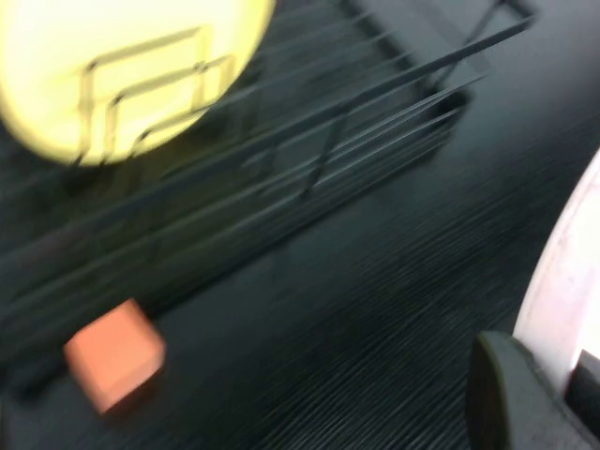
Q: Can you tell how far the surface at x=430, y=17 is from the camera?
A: 68.7 centimetres or so.
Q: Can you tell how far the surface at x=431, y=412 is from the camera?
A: 39.0 centimetres or so.
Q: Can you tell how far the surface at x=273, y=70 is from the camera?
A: 55.9 centimetres or so.
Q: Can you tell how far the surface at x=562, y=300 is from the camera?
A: 9.8 centimetres or so.
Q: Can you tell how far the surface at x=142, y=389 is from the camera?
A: 35.9 centimetres or so.
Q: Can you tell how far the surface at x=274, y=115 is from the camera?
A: 52.1 centimetres or so.
